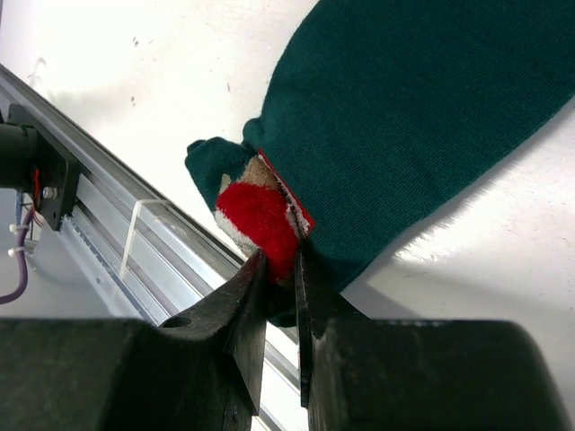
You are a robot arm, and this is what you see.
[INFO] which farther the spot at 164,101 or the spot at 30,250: the spot at 30,250
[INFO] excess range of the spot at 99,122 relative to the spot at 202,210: 8.5 centimetres
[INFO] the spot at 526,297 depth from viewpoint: 10.4 centimetres
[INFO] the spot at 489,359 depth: 3.1 centimetres
